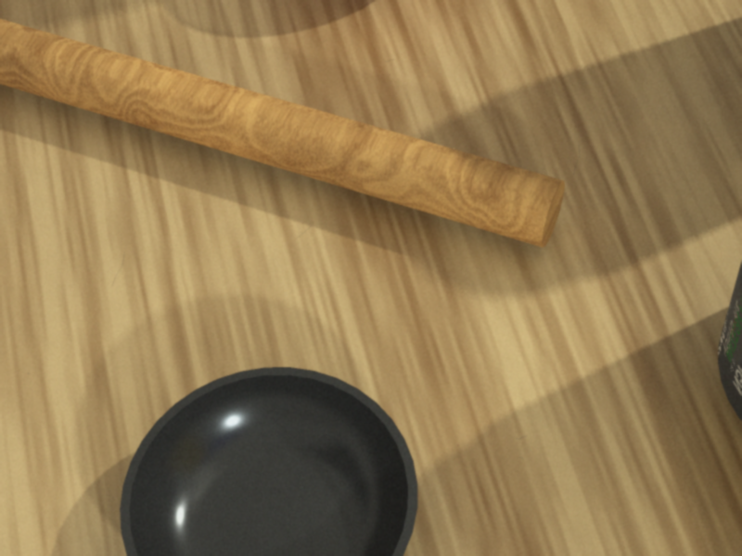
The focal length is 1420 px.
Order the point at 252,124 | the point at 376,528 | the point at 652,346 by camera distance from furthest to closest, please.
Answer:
the point at 252,124 → the point at 652,346 → the point at 376,528

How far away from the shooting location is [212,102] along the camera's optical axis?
52.1 cm

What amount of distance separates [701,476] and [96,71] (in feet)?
0.869

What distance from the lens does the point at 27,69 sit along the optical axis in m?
0.542

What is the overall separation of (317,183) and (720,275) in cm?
15.0

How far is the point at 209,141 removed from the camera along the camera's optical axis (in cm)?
52.6

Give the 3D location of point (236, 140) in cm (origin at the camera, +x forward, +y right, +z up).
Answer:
(52.0, -4.9, 5.1)

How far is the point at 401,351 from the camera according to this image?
48.7cm

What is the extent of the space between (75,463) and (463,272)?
149 mm

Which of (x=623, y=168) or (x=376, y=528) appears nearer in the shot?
(x=376, y=528)

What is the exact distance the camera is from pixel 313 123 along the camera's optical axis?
1.680 feet

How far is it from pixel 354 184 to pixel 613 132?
0.335 feet

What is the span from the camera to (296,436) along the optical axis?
0.464 m

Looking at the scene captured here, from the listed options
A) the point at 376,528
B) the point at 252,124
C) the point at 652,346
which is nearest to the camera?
the point at 376,528

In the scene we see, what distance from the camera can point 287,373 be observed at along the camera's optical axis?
1.503ft

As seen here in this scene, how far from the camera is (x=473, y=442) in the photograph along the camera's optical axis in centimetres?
46.6

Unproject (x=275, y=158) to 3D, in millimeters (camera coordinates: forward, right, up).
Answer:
(519, -35, 44)

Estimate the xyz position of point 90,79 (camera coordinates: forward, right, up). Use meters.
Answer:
(0.534, -0.106, 0.075)

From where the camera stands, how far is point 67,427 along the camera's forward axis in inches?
18.83

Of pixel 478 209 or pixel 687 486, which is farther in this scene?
pixel 478 209

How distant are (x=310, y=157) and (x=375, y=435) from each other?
0.114 m

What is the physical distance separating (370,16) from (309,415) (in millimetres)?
189
